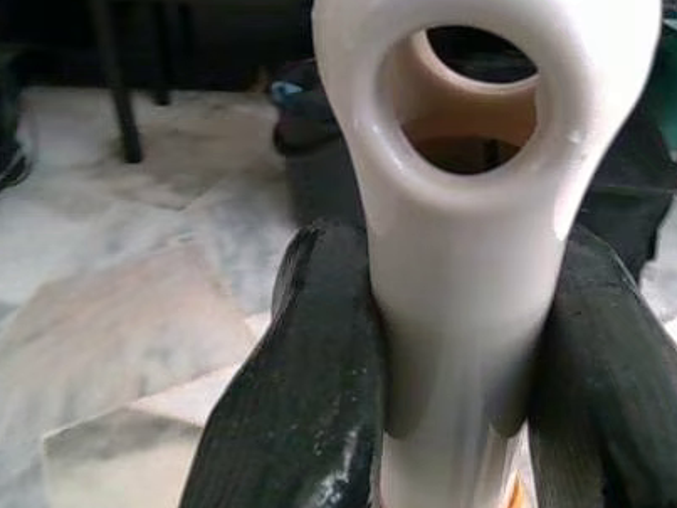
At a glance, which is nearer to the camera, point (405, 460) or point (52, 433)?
point (405, 460)

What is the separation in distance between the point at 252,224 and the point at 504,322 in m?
1.231

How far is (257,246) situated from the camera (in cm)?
124.1

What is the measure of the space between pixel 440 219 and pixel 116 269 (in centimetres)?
119.0

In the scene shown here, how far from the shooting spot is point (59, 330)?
108.3 cm

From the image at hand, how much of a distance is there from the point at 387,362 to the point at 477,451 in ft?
0.078

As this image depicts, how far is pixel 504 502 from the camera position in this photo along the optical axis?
102mm

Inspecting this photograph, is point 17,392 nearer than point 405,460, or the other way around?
point 405,460

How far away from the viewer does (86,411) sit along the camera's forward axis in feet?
3.191

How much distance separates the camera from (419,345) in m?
0.074

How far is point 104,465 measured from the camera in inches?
36.00

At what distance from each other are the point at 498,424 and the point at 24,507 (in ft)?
3.054

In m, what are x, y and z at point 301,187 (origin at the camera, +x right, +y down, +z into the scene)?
(-0.061, -0.114, 1.180)

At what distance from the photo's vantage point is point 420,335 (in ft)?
0.240

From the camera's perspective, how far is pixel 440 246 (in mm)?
64

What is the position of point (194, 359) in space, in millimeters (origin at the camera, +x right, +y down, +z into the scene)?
(-210, 153, 1039)

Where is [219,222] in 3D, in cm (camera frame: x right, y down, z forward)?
(-21.8, -5.8, 129.3)

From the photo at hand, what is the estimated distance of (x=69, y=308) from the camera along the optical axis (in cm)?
112.2

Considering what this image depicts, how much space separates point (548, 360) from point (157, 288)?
3.693 ft
